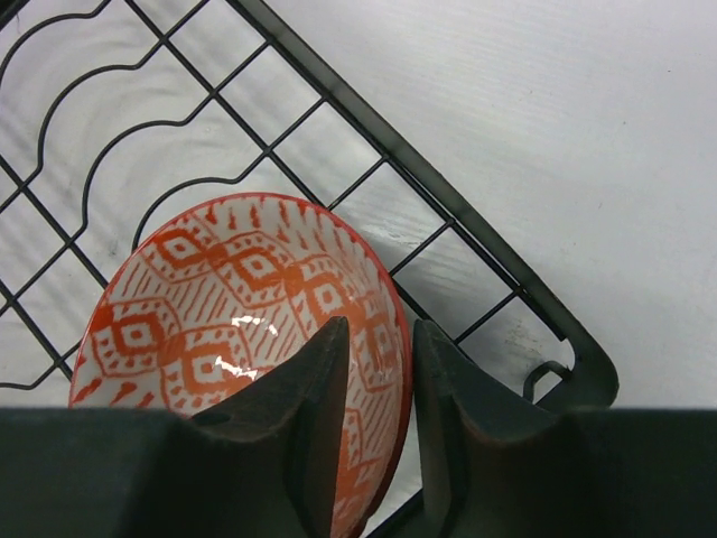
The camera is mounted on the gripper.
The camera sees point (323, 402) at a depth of 9.4 centimetres.
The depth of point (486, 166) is 20.5 centimetres.
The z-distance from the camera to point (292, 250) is 16.7 centimetres.
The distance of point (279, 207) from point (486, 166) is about 9.8 centimetres.
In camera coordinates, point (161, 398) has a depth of 18.1 centimetres.
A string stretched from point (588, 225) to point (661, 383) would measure 6.9 centimetres.
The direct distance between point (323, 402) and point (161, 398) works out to 11.0 centimetres.
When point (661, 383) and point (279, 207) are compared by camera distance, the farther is point (661, 383).
